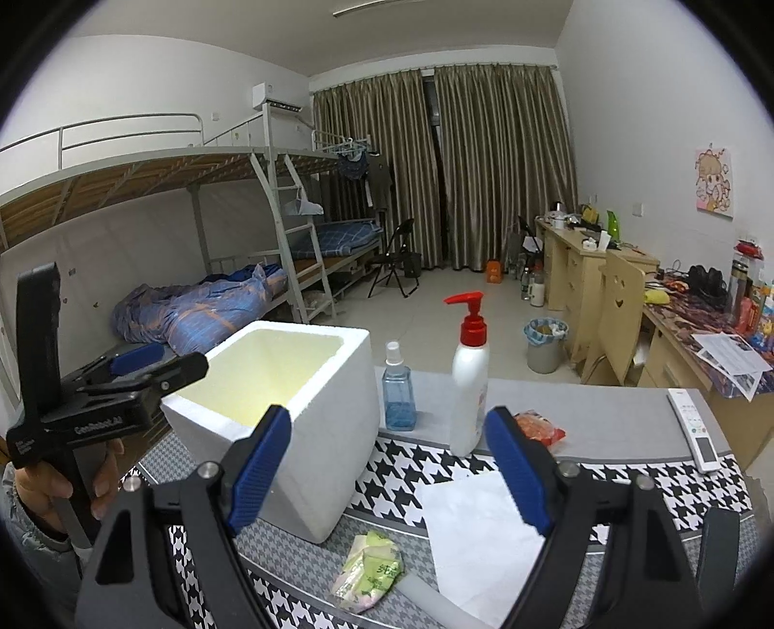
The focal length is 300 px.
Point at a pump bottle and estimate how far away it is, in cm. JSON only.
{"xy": [469, 382], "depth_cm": 28.8}
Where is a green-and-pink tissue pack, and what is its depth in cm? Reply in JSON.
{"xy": [370, 569], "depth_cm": 19.5}
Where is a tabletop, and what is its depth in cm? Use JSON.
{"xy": [605, 416], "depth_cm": 34.3}
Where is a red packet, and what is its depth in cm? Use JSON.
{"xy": [537, 428], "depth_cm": 32.6}
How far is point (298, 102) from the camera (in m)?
3.06
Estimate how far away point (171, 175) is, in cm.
138.2
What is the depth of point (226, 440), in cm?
18.0
